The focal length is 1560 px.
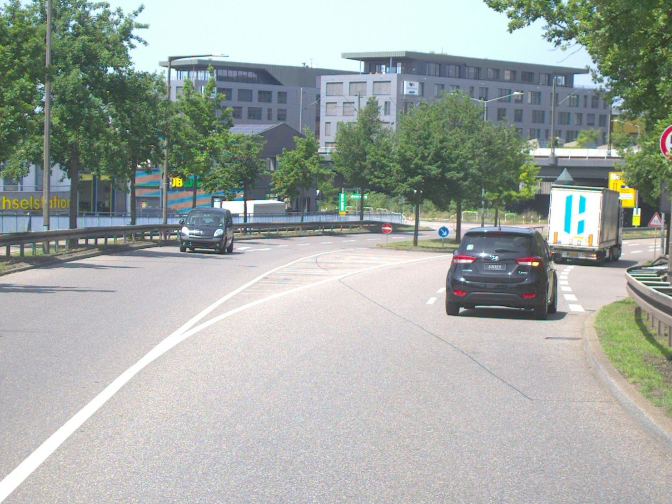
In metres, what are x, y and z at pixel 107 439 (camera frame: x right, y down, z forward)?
(-1.58, 1.28, 10.70)

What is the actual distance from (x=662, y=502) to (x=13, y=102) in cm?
3425

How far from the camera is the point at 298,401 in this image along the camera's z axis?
13.3m

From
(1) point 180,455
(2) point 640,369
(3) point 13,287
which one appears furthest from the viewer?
(3) point 13,287

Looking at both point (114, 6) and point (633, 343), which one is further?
point (114, 6)

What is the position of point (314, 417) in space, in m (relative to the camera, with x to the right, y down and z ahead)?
(-0.17, 1.30, 12.33)

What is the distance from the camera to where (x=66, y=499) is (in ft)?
27.8

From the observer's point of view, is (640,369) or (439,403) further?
(640,369)

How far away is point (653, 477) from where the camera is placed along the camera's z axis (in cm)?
985

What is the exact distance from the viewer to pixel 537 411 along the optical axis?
13328mm

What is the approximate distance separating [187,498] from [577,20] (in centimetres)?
2137

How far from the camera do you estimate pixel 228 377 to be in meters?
15.0

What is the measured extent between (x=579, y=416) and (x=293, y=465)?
390cm

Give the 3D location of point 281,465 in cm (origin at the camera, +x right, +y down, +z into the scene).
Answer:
(-34, 134, 983)

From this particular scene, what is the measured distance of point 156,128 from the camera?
54662mm

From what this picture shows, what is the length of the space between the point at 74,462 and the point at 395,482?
2.05 meters

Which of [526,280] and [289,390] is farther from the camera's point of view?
[526,280]

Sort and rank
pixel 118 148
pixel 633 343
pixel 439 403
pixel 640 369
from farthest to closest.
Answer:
pixel 118 148 > pixel 633 343 > pixel 640 369 > pixel 439 403

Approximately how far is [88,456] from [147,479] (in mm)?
976

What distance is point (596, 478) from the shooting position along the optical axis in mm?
9732

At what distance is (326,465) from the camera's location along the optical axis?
389 inches

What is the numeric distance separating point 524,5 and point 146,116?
2792 centimetres

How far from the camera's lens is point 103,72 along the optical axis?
5226cm
